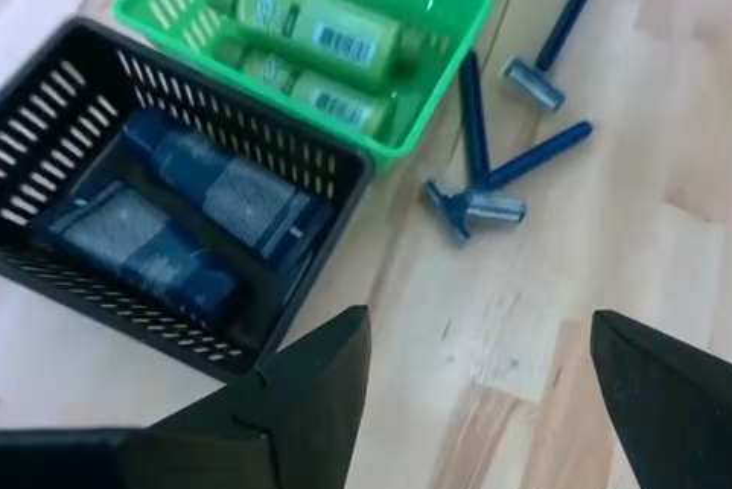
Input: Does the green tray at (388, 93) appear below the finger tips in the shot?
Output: no
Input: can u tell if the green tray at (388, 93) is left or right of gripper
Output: left
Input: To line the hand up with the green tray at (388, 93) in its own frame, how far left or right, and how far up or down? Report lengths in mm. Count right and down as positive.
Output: -38, -39
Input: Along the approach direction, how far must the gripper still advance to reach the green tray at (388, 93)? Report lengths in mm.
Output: 188
